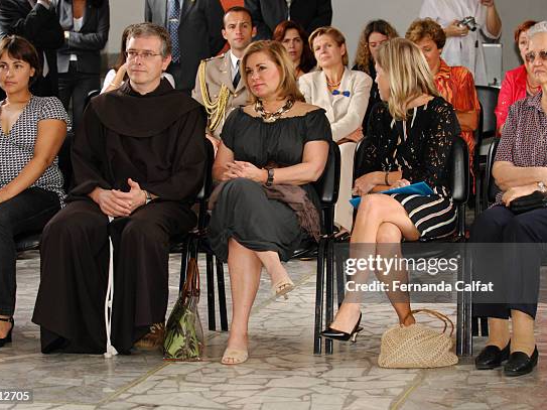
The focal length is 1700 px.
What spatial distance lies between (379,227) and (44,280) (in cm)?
139

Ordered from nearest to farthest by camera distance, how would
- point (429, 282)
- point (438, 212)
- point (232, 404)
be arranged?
point (232, 404)
point (438, 212)
point (429, 282)

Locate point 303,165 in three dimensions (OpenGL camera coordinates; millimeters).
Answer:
(126, 164, -7101)

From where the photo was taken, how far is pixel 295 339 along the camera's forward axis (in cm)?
724

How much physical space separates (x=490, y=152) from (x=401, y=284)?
0.74 m

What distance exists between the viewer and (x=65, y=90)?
12563mm

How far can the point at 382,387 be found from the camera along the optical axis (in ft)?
20.0

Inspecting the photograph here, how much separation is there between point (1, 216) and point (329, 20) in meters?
5.38

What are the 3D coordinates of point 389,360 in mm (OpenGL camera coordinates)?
(442, -592, -6497)

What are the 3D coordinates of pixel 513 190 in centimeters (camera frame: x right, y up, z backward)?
(95, 6, -675)

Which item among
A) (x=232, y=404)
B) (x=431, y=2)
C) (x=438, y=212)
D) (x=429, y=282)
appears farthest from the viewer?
(x=431, y=2)

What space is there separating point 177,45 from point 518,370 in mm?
5640

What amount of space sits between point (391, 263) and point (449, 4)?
18.0 feet

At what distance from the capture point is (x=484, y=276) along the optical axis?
6645mm

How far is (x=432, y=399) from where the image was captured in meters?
5.84

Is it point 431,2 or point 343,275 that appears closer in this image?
point 343,275

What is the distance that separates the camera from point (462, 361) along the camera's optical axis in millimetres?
6622

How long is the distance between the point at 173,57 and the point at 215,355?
191 inches

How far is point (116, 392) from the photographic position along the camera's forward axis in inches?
239

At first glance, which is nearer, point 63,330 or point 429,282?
point 63,330

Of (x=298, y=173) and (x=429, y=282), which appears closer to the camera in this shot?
(x=298, y=173)

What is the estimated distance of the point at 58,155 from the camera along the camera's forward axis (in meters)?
8.06

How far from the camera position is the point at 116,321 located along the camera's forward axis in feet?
22.9
